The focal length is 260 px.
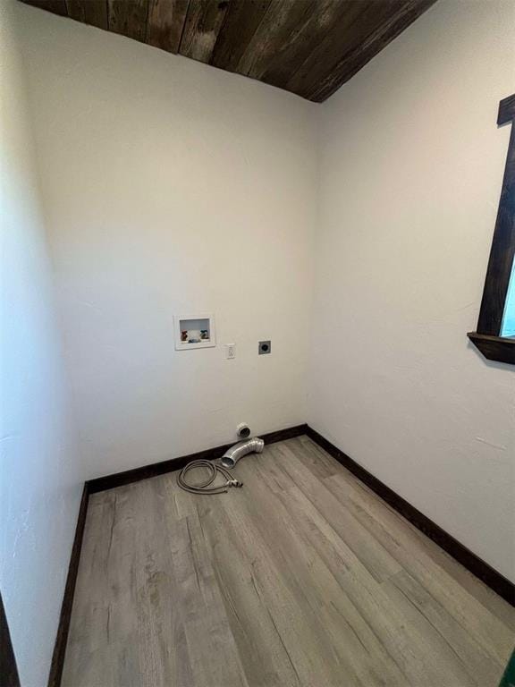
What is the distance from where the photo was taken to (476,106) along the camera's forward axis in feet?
3.40

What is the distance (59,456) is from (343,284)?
180 cm

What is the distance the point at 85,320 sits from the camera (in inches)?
56.5

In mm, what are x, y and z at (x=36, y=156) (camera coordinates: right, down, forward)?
(-1028, -870, 1218)

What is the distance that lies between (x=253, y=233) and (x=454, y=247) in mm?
1120

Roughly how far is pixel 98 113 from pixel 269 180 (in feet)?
3.19

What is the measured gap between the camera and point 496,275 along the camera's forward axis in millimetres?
1020

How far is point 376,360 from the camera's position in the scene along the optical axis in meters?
1.57

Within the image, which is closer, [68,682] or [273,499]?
[68,682]

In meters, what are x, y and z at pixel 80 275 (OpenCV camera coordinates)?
(-0.94, -0.36, 1.39)

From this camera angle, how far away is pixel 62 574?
1.03 meters

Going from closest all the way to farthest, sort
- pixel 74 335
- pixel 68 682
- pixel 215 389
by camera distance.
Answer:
1. pixel 68 682
2. pixel 74 335
3. pixel 215 389

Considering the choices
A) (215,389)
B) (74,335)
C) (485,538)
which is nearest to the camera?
(485,538)

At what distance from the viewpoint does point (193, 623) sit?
1.01 metres

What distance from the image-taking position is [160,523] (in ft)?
4.67

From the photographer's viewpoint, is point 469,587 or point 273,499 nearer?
point 469,587

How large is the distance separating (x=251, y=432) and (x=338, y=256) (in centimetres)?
145

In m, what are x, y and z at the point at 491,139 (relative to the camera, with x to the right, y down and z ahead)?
(0.90, -0.78, 1.01)

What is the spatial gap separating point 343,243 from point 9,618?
80.9 inches

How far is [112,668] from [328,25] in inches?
108

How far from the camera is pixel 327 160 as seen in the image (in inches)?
69.8

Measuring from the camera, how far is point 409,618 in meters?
1.03

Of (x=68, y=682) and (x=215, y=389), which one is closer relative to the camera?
(x=68, y=682)
